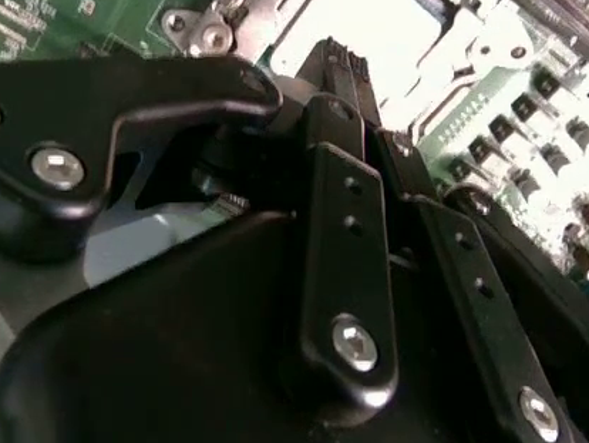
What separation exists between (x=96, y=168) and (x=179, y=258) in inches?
0.67

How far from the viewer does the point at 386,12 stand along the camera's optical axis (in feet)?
0.548

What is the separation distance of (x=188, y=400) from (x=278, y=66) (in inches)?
5.27

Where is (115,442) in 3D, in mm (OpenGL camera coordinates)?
(-17, -21, -55)

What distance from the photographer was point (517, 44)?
0.180 meters

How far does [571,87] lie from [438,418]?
15.4cm

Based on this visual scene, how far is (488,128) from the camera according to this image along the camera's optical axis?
0.201 m

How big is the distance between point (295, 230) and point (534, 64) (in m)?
0.136

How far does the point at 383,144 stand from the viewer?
0.425 ft

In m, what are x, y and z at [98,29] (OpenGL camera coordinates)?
(-0.063, 0.062, -0.177)

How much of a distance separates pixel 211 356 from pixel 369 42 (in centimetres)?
13.1

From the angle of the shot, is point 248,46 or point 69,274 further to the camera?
point 248,46

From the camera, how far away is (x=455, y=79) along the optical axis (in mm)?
184

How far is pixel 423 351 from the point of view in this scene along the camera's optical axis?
0.281 feet

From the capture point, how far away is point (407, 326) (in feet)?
0.291

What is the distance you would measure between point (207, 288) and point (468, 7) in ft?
0.445

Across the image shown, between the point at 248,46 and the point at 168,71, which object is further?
the point at 248,46

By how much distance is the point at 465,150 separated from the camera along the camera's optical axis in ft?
0.677

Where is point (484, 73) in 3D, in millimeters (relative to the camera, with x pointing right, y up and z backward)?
(62, 49, -182)

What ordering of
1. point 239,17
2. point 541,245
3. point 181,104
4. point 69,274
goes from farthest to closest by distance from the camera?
point 541,245, point 239,17, point 181,104, point 69,274

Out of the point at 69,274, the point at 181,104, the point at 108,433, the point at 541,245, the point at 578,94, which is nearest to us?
the point at 108,433

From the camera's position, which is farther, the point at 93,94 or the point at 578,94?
the point at 578,94

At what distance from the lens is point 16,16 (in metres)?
0.174
